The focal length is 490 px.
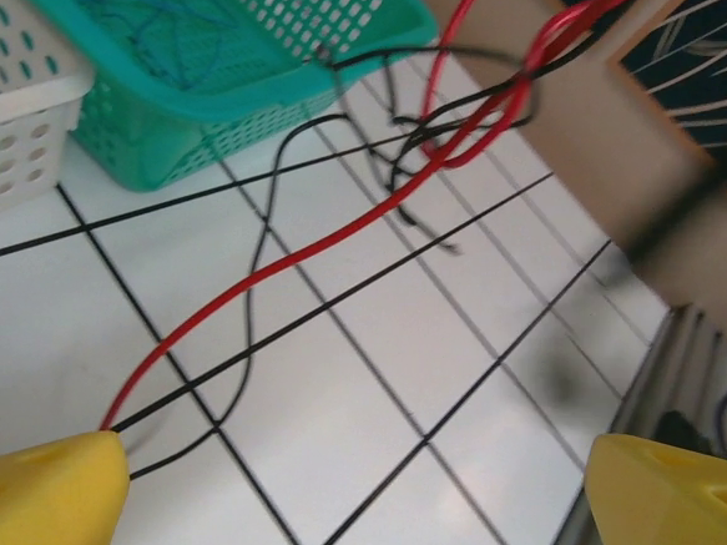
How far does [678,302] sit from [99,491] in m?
0.680

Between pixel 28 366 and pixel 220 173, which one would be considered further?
pixel 220 173

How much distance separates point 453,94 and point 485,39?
0.461 feet

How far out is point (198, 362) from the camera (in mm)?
246

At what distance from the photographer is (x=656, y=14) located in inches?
20.74

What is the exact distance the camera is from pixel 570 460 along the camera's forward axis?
13.69 inches

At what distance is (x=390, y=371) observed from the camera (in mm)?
306

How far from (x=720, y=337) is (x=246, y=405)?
589 millimetres

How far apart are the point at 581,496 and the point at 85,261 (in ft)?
1.106

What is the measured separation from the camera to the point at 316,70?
0.804 ft

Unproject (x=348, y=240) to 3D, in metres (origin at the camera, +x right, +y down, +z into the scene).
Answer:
(-0.011, -0.023, 0.347)

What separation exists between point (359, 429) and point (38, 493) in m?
0.217

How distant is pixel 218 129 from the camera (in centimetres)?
24.5

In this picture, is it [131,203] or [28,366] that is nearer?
[28,366]

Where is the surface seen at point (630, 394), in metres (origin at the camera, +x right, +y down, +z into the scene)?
(0.232, 0.106, 0.431)

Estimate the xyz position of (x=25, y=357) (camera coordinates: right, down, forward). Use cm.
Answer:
(-14.6, 3.7, 20.7)

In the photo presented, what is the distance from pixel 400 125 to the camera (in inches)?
18.07

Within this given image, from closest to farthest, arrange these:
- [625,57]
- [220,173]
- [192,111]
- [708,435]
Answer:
[192,111]
[220,173]
[708,435]
[625,57]

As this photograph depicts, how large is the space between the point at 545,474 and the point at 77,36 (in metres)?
0.350

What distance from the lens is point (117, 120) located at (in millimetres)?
225

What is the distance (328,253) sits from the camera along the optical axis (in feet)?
1.085

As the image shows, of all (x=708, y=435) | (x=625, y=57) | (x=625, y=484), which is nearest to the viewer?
(x=625, y=484)

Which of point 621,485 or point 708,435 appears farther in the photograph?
point 708,435
